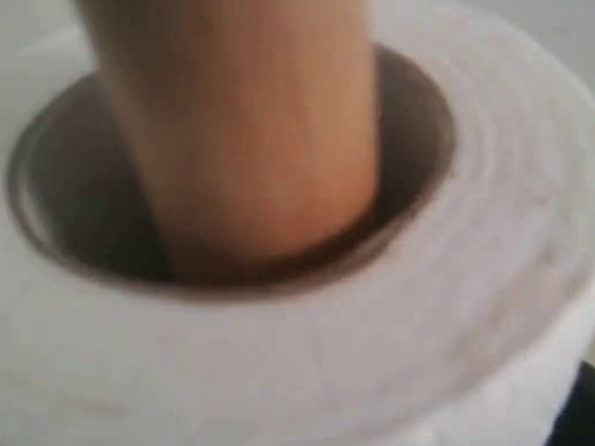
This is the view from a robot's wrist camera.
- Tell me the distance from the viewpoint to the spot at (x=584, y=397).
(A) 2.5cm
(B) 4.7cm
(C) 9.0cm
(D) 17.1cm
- (C) 9.0cm
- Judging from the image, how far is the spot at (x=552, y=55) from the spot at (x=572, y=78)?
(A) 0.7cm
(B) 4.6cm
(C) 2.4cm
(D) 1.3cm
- (C) 2.4cm
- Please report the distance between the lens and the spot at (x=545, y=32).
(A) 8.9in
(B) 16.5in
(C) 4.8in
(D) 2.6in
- (B) 16.5in
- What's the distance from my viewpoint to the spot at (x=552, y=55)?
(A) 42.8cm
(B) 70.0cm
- (A) 42.8cm
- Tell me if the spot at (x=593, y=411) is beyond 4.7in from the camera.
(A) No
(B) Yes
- (A) No
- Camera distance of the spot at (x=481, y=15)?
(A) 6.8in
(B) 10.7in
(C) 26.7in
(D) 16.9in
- (D) 16.9in
